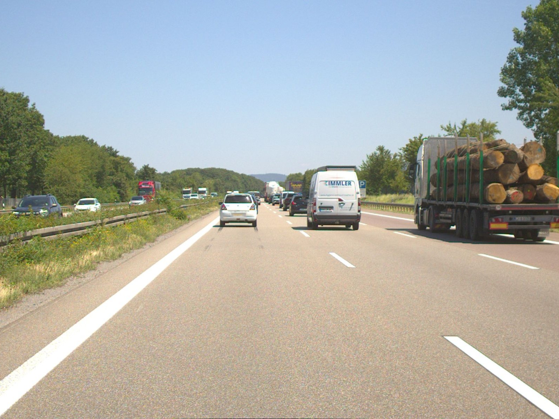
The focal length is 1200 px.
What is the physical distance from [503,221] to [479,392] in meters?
27.6

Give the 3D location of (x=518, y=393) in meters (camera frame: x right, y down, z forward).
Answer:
(1.83, 1.40, 9.20)

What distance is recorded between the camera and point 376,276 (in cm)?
2196

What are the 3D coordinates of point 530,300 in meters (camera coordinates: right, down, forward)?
(3.64, 1.31, 17.44)

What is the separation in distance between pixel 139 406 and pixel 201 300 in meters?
8.39

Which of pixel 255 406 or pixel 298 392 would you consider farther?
pixel 298 392

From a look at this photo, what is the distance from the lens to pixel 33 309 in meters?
15.9

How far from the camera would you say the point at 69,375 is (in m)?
9.92

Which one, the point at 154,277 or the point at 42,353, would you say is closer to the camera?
the point at 42,353

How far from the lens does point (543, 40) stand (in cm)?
7085

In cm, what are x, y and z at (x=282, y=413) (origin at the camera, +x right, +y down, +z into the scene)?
(2, 138, 817)

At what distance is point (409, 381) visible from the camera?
9.74m

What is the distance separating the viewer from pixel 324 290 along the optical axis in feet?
61.5

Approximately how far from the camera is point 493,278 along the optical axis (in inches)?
865

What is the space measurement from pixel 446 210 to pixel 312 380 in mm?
37605

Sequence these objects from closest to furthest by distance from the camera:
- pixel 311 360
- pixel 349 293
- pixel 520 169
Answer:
pixel 311 360, pixel 349 293, pixel 520 169

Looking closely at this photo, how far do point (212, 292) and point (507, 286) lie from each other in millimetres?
5005

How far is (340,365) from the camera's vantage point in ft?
34.7

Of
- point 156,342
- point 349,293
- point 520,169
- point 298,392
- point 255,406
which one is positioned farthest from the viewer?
point 520,169

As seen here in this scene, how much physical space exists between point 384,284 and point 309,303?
12.2ft

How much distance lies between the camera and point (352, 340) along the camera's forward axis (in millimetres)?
12412

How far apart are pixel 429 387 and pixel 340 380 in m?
0.76

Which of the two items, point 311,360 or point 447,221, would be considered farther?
point 447,221
